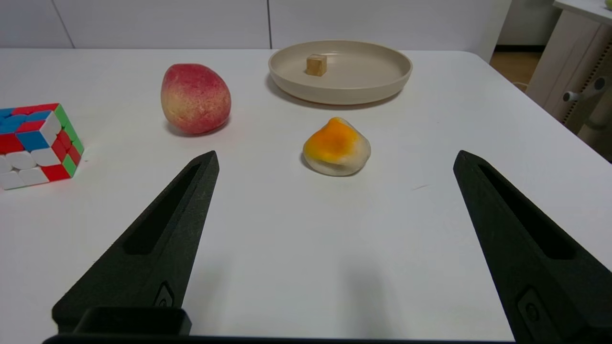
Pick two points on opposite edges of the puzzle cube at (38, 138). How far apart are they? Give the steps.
Actual span ≈ 7.2 cm
Edges: (35, 106), (43, 182)
Apparent span = sqrt((43 - 35)^2 + (182 - 106)^2) = 76 px
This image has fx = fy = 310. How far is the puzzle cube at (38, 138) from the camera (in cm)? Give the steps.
Distance from the camera = focal length * actual span / apparent span = 310 * 7.2 / 76 = 29.4 cm
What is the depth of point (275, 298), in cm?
20.3
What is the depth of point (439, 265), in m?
0.226
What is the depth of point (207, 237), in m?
0.242
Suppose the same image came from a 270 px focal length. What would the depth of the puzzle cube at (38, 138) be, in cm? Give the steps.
Distance from the camera = focal length * actual span / apparent span = 270 * 7.2 / 76 = 25.6 cm
